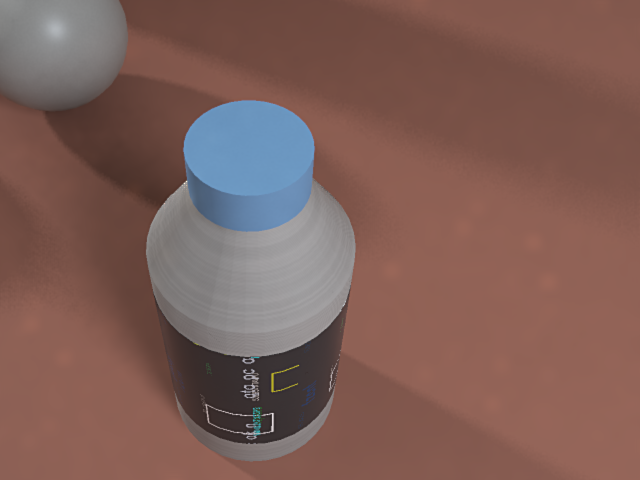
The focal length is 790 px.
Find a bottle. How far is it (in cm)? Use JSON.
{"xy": [251, 283], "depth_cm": 18.9}
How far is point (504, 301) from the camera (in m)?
0.31
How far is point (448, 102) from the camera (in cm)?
37.1
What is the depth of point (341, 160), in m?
0.35
